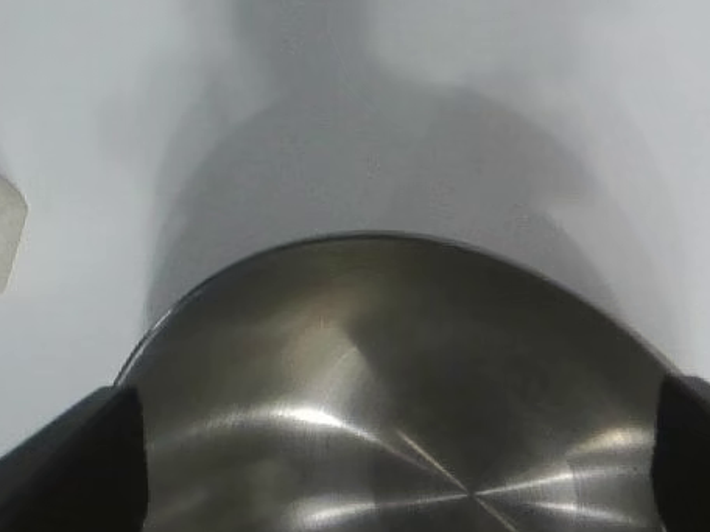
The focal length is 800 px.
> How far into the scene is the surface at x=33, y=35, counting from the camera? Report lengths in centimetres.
36.6 cm
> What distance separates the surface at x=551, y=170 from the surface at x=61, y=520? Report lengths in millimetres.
227 mm
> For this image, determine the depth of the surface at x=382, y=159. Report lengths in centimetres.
31.0 cm
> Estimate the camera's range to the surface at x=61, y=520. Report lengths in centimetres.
9.7 cm
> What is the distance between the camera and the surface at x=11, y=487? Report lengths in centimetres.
9.1 cm
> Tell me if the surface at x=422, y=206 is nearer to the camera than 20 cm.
no
